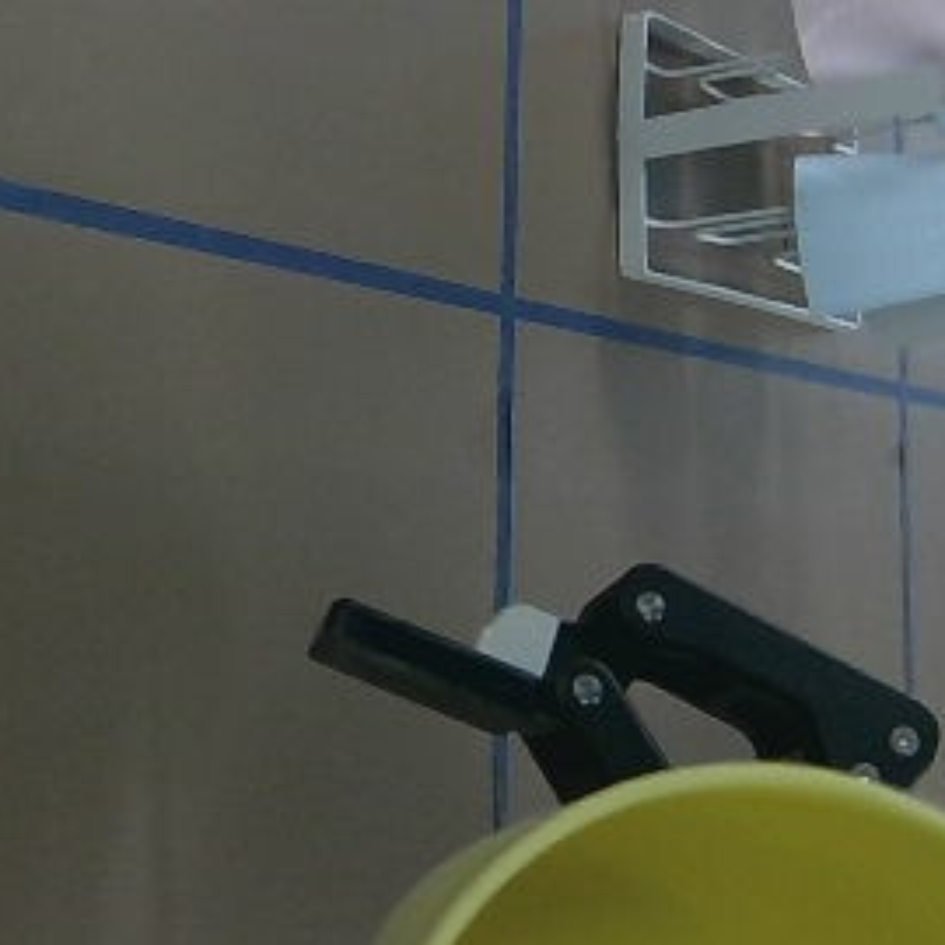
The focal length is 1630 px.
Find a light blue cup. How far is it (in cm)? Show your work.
Location: (897, 229)
Opposite edges: (903, 159), (903, 302)
Span in pixels = 302 − 159 = 143 px
Physical span ≈ 6.3 cm
Depth = focal length × physical span / span in pixels = 1630 × 6.3 / 143 = 71.8 cm
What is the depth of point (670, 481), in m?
0.800
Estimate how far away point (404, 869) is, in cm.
63.9
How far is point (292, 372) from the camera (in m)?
0.618
